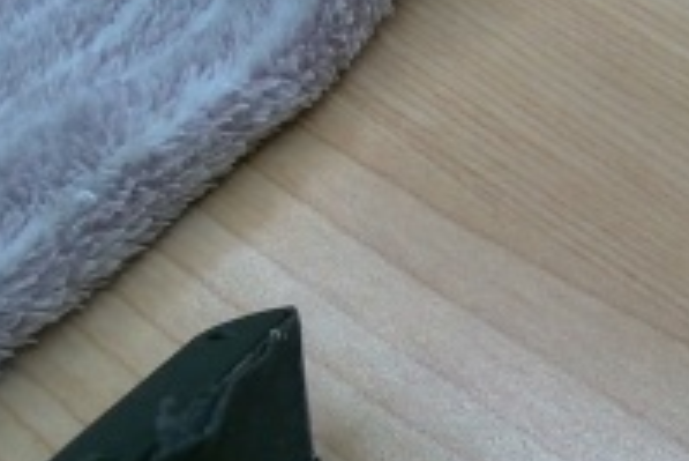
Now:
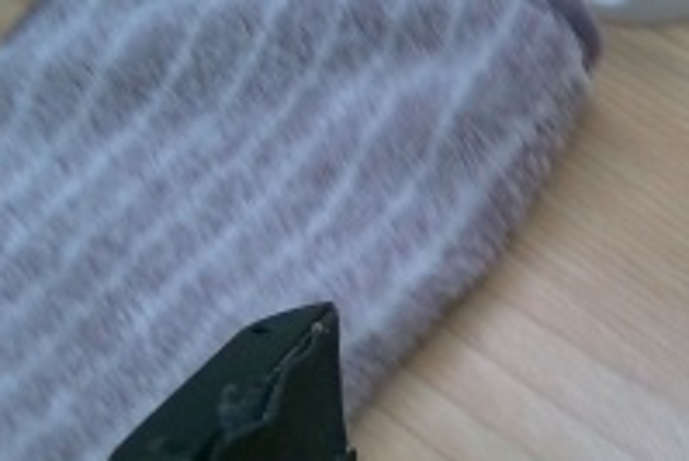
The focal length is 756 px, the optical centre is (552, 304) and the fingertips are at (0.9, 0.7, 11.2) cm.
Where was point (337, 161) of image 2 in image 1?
out of view
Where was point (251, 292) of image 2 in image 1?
[7, 106]
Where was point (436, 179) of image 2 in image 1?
out of view
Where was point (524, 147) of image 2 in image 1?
out of view
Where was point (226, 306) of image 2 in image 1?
out of view
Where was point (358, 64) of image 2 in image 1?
out of view
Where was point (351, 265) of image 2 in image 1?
[135, 76]
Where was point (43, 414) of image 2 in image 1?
out of view
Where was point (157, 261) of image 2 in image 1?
out of view
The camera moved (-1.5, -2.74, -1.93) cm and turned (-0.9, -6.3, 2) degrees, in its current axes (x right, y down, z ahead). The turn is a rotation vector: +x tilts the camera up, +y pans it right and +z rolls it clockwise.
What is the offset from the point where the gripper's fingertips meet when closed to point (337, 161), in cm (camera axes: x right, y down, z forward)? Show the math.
Same point in image 1: out of view, so can't triangulate
Estimated depth ≈ 15.3 cm
Right of the camera = (x - centre x) · depth / focal length = (337 - 552) · 15.3 / 756 = -4.4 cm
Down from the camera = (y - centre y) · depth / focal length = (161 - 304) · 15.3 / 756 = -2.9 cm
Offset = (right, down, depth) - fingertips = (-4.4, -2.9, 15.3) - (0.9, 0.7, 11.2) = (-5.3, -3.6, 4.1) cm
Is that point where the fingertips would close? no
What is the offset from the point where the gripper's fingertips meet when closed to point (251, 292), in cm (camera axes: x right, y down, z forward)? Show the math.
Same point in image 1: (7, 106)
Lens distortion: small
Without the rotation = (7, 106) rotated by (0.9, 6.3, -2) degrees = (117, 124)
Disparity in y = 124 - 292 = -168 px
Pixels from centre = 124 - 304 = -180 px
Depth = (focal length · move down - pixels from centre · move ahead) / disparity = (756 · (-2.74) - (-180) · (-1.93)) / (-168) = (-2071.44 - 347.4) / (-168) = -2418.84 / (-168) = 14.4 cm
Right of the camera = (x - centre x) · depth / focal length = (251 - 552) · 14.4 / 756 = -5.7 cm
Down from the camera = (y - centre y) · depth / focal length = (292 - 304) · 14.4 / 756 = -0.2 cm
Offset = (right, down, depth) - fingertips = (-5.7, -0.2, 14.4) - (0.9, 0.7, 11.2) = (-6.6, -0.9, 3.2) cm
Is that point where the fingertips would close? no
